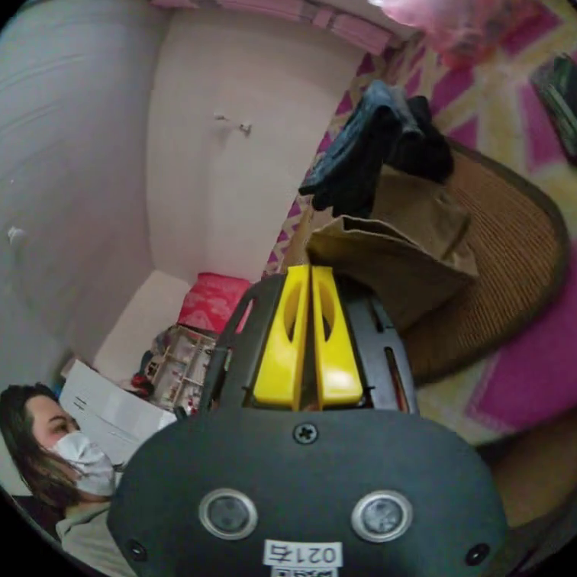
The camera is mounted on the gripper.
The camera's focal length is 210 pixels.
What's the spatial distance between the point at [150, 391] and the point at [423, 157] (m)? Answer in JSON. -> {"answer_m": 3.65}
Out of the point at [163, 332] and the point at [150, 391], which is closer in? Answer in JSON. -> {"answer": "point at [150, 391]"}
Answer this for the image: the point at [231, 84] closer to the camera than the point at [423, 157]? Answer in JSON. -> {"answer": false}
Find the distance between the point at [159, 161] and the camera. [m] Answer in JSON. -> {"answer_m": 2.21}
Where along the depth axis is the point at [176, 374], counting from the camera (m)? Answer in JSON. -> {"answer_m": 3.08}
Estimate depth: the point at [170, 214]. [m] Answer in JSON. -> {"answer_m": 2.83}
